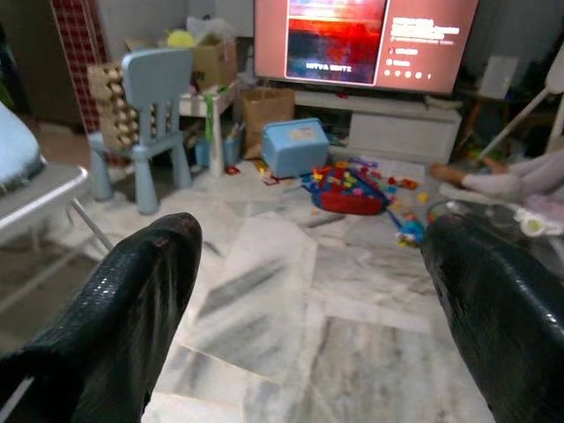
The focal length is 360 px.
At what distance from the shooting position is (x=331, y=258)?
127.4 centimetres

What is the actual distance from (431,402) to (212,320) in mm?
598

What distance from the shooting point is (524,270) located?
6.7 cm

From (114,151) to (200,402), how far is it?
954 millimetres

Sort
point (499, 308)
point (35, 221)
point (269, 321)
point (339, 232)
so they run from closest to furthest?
point (499, 308) < point (35, 221) < point (269, 321) < point (339, 232)

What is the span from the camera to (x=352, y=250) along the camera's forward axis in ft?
4.31

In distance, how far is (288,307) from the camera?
107.8 centimetres

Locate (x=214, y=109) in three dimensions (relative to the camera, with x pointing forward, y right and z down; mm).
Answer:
(1580, -294, -427)

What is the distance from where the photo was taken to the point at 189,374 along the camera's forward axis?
2.915 ft

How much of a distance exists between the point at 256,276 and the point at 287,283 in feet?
0.35

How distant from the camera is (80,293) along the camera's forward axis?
60mm

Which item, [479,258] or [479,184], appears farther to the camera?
[479,184]

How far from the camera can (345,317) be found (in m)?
1.05

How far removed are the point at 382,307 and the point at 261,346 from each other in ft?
1.28

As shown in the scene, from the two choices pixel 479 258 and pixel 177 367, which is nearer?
pixel 479 258

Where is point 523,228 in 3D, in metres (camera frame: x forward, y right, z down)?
(1.045, 0.706, 0.064)

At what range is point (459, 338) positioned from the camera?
0.276 feet
